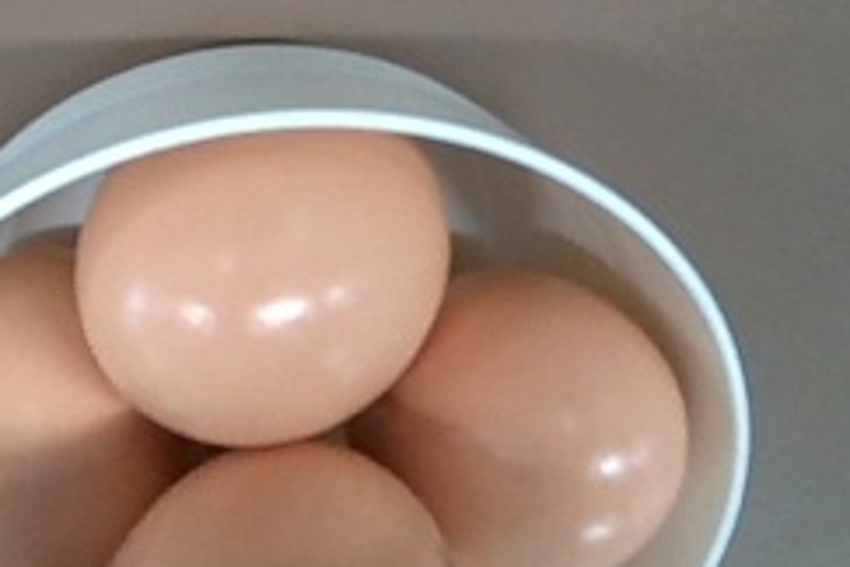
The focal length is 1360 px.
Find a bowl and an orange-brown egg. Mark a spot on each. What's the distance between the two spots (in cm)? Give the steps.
Bowl: pixel (526, 211), depth ≈ 18.6 cm
Orange-brown egg: pixel (260, 274), depth ≈ 14.3 cm
Difference in the image plane ≈ 3.4 cm
Depth difference = 18.6 - 14.3 = 4.3 cm
Distance = sqrt(difference in the image plane^2 + depth difference^2) = sqrt(3.4^2 + 4.3^2) = 5.5 cm
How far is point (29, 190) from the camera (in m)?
0.140
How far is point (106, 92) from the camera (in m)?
0.175
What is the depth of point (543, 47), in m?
0.191
